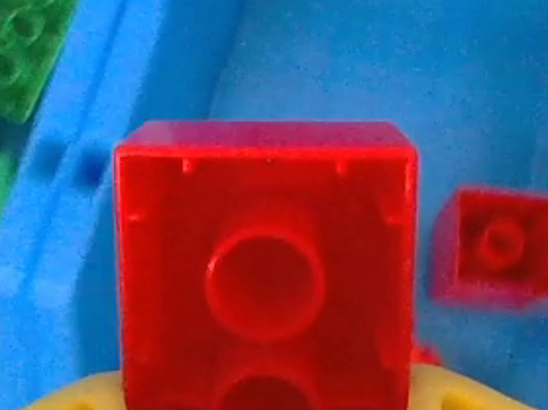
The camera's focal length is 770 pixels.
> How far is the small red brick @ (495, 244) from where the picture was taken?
25.2 cm
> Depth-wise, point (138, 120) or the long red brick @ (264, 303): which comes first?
the long red brick @ (264, 303)
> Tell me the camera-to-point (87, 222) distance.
17.6 cm
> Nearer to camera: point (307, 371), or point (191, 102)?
point (307, 371)
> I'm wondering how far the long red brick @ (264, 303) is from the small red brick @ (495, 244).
19.4 cm
